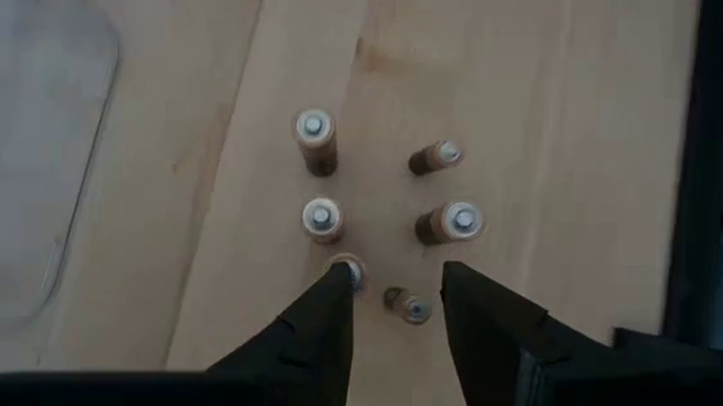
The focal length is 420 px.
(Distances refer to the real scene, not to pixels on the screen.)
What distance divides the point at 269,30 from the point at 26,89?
110 mm

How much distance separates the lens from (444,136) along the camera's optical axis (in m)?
0.18

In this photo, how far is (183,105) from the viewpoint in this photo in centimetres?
18.1

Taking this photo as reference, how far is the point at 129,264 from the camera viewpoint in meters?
0.17

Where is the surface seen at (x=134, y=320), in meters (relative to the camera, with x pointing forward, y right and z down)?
(0.168, -0.094, 0.049)

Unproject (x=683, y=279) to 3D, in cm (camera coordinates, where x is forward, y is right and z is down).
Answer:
(17.7, 13.6, 3.2)

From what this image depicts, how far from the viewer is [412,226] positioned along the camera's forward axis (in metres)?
0.18

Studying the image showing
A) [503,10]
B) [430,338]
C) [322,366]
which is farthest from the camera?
[503,10]

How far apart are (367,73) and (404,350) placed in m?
0.12

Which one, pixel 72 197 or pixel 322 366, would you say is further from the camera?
pixel 72 197

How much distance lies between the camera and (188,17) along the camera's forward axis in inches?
7.33

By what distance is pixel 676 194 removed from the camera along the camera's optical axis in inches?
7.18

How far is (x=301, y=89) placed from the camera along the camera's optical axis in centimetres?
18.3

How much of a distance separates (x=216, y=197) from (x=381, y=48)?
0.10 meters

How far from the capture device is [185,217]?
0.572ft

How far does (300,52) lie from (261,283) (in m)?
0.10

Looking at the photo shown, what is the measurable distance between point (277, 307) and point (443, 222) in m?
0.08

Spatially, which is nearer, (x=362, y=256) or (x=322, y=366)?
(x=322, y=366)

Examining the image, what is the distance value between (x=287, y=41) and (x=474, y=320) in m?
0.15

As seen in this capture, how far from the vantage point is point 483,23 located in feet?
0.62

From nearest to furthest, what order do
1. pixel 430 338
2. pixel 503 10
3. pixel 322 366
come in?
pixel 322 366, pixel 430 338, pixel 503 10

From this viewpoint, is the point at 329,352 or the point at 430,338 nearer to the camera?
the point at 329,352

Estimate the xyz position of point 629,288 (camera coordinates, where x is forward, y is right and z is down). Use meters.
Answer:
(0.176, 0.113, 0.036)
